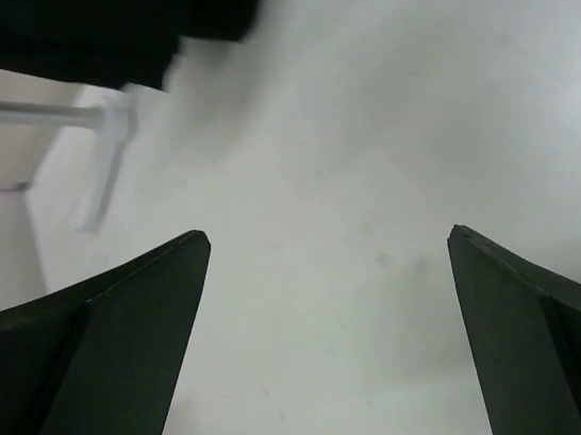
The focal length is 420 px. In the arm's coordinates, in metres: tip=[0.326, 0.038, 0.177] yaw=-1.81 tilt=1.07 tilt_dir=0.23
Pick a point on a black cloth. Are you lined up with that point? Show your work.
Black cloth: at (100, 1)
Where the gripper would land, going straight down: (484, 216)
Gap right in the image ≈ -0.200 m
Gap up in the image ≈ 0.146 m
Image right, in the arm's axes = (cos(yaw), sin(yaw)) = (cos(-1.81), sin(-1.81)) = (-0.237, -0.972)
Image up, in the arm's axes = (-sin(yaw), cos(yaw)) = (0.972, -0.237)
Move = gap right × image right + gap up × image up = -0.200 × (-0.237, -0.972) + 0.146 × (0.972, -0.237) = (0.189, 0.160) m
Goal = tip + move = (0.326, 0.038) + (0.189, 0.160) = (0.515, 0.198) m
Distance to move = √(0.189² + 0.160²) = 0.248 m
Lined up (within 0.02 m)? 0.248 ≥ 0.02, so no
